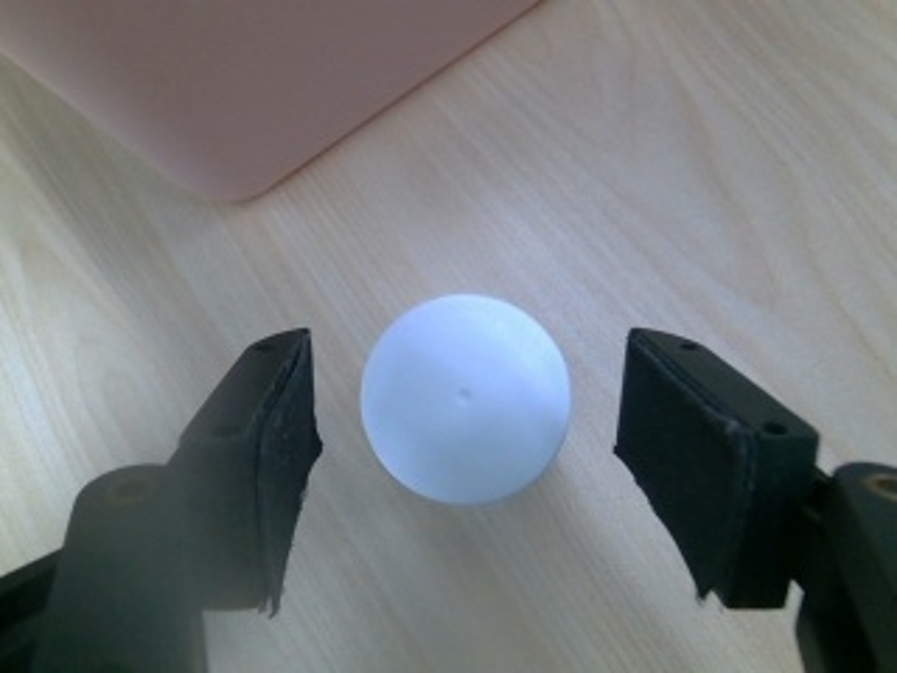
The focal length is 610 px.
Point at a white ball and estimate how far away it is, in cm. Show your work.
Pixel: (466, 391)
Edge pixels: (466, 295), (466, 503)
Size in the image = 503 − 295 = 208 px
Physical size ≈ 3.9 cm
Depth = focal length × physical size / size in the image = 610 × 3.9 / 208 = 11.4 cm
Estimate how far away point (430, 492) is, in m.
0.113
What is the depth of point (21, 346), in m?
0.185
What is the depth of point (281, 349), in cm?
9.5
